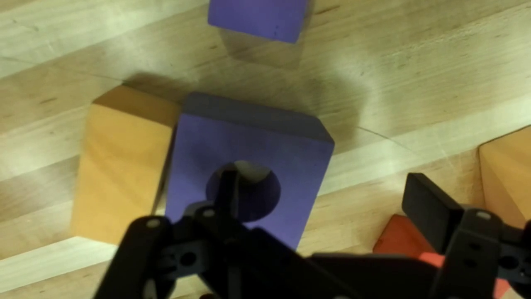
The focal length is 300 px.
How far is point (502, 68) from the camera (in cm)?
17.6
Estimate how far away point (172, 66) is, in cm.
16.4
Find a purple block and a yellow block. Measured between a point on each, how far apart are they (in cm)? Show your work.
Purple block: at (270, 19), depth ≈ 12.4 cm
Yellow block: at (131, 121), depth ≈ 13.8 cm
Difference in the image plane ≈ 7.5 cm
Depth difference = 13.8 - 12.4 = 1.4 cm
Total distance = sqrt(difference in the image plane^2 + depth difference^2) = sqrt(7.5^2 + 1.4^2) = 7.6 cm
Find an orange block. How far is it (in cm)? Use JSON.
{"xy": [400, 241], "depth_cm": 19.8}
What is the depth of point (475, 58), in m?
0.173
